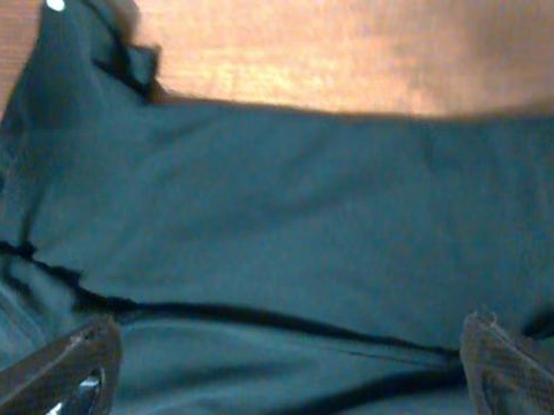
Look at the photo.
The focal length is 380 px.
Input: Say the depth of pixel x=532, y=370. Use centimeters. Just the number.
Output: 6.7
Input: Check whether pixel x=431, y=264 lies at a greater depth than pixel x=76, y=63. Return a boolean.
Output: false
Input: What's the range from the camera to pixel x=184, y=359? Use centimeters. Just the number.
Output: 32.2
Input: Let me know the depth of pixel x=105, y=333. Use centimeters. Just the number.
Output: 8.9
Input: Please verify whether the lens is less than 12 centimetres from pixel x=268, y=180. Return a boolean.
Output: false
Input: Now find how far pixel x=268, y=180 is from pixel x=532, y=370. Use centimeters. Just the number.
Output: 24.6
